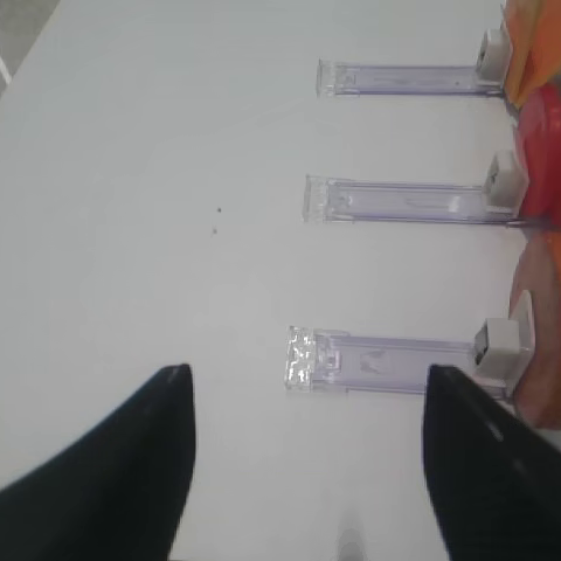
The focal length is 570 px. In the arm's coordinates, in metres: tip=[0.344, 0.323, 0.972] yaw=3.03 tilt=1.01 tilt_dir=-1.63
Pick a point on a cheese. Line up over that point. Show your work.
Cheese: pixel (551, 35)
Where the gripper would land: (338, 553)
Offset right in the image ≈ 0.173 m
Offset up in the image ≈ 0.334 m
Image right, in the arm's axes = (cos(yaw), sin(yaw)) = (cos(3.03), sin(3.03)) = (-0.994, 0.111)
Image up, in the arm's axes = (-sin(yaw), cos(yaw)) = (-0.111, -0.994)
Move = offset right × image right + offset up × image up = 0.173 × (-0.994, 0.111) + 0.334 × (-0.111, -0.994) = (-0.209, -0.313) m
Goal = tip + move = (0.344, 0.323) + (-0.209, -0.313) = (0.135, 0.010) m
Distance to move = √((-0.209)² + (-0.313)²) = 0.376 m
Lined up before moving (within 0.02 m)? 0.376 ≥ 0.02, so no
